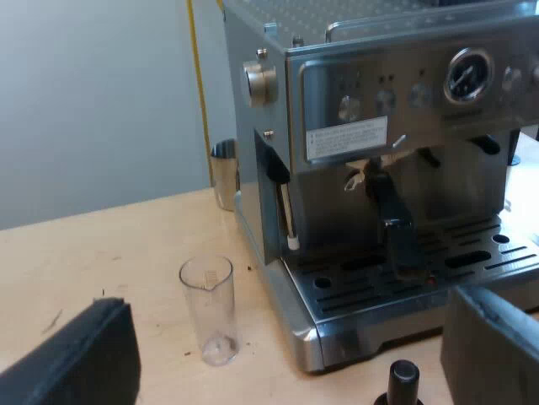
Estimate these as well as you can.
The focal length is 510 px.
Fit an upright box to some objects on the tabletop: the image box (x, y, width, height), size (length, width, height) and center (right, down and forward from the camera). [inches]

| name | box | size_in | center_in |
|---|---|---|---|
| clear measuring cup | [179, 256, 60, 109] | [2.0, 1.9, 4.5] | [-2.2, 4.5, 20.3] |

